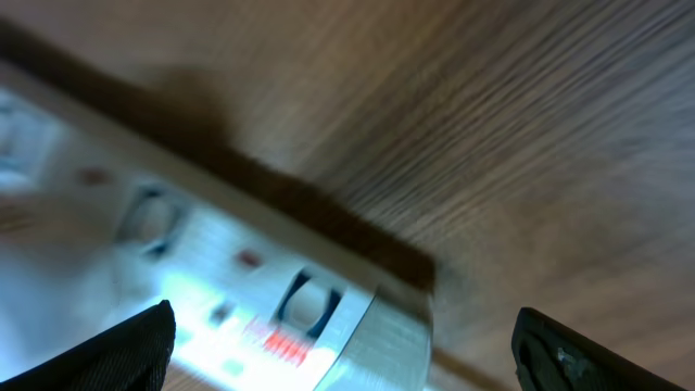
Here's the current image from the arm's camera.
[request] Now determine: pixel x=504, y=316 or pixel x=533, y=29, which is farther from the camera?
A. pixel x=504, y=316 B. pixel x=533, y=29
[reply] A.
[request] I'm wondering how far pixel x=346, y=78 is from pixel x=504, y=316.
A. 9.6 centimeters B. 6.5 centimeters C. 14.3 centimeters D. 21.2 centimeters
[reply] A.
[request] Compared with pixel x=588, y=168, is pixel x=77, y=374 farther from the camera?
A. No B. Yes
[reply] A.
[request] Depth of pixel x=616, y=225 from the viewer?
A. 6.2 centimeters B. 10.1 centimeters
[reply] B.
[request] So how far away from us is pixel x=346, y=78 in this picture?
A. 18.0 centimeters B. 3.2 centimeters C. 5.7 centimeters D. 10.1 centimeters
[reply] D.
